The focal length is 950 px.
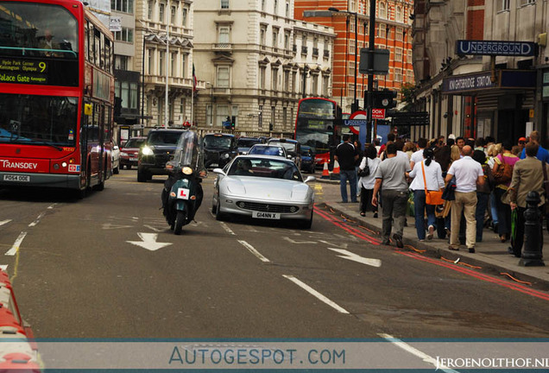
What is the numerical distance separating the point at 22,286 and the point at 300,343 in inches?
140

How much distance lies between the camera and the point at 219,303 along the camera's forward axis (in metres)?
9.30

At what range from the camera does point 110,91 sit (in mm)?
28000

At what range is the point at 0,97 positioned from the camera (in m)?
21.6

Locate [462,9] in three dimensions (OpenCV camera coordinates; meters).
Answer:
(8.50, -8.00, 42.84)

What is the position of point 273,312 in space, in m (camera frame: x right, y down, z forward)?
(-0.01, 1.19, 8.98)

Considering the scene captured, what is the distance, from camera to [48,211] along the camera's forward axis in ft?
64.7

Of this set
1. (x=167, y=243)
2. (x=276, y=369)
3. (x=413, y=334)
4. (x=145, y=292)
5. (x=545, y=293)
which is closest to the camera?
(x=276, y=369)

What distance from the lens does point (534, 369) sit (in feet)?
23.3

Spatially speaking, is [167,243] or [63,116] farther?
[63,116]

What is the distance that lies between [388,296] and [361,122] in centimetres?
2202

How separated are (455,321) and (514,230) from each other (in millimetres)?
6453

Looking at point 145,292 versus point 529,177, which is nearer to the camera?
point 145,292

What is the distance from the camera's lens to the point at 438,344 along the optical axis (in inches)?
309

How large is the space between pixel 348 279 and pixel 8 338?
7.54m

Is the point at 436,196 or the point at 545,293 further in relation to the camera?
the point at 436,196

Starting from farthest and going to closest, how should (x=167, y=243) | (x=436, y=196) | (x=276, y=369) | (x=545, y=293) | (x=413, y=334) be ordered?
(x=436, y=196), (x=167, y=243), (x=545, y=293), (x=413, y=334), (x=276, y=369)

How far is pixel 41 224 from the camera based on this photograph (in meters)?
16.8

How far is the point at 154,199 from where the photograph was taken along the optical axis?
25.8 m

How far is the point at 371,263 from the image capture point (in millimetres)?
14039

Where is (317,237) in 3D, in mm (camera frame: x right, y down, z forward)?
(811, 975, 17953)

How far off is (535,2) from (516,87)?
2.74 meters

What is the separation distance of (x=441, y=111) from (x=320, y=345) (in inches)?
1710
